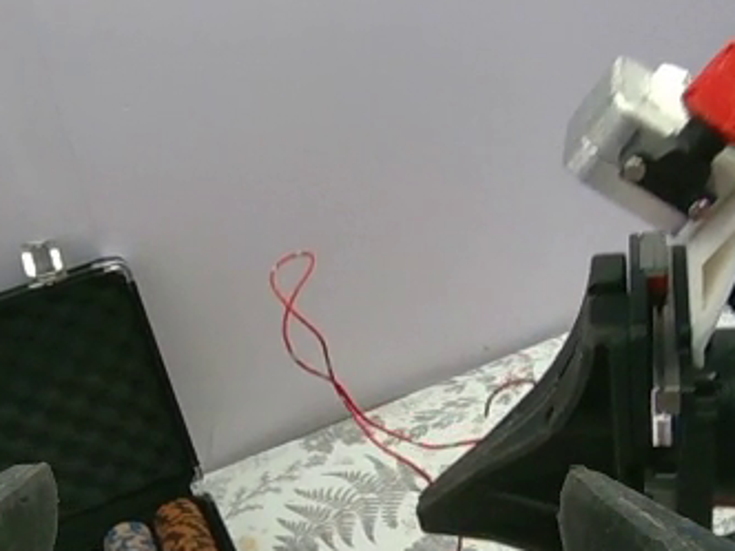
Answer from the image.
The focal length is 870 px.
how far is the spot at pixel 508,25 from the spot at pixel 47,69 in real life
(A) 574 millimetres
(B) 898 millimetres
(C) 367 millimetres
Answer: (C) 367 millimetres
Quick one: depth of the spot at pixel 421,255?
(A) 793 millimetres
(B) 235 millimetres
(C) 432 millimetres
Answer: (A) 793 millimetres
In three-dimensional space, how far apart are the spot at pixel 567,313 and the spot at pixel 543,164?
(A) 169 millimetres
(B) 280 millimetres
(C) 61 millimetres
(D) 102 millimetres
Answer: (A) 169 millimetres
Camera-to-spot at pixel 567,313 range?
(A) 1755 millimetres
(B) 900 millimetres
Answer: (B) 900 millimetres
Estimate depth: the spot at pixel 508,25.
(A) 1059 millimetres
(B) 743 millimetres
Answer: (B) 743 millimetres
Between the spot at pixel 543,164 and the spot at pixel 47,69, which is further from where the shot was taken?
(A) the spot at pixel 47,69
(B) the spot at pixel 543,164
Answer: (B) the spot at pixel 543,164
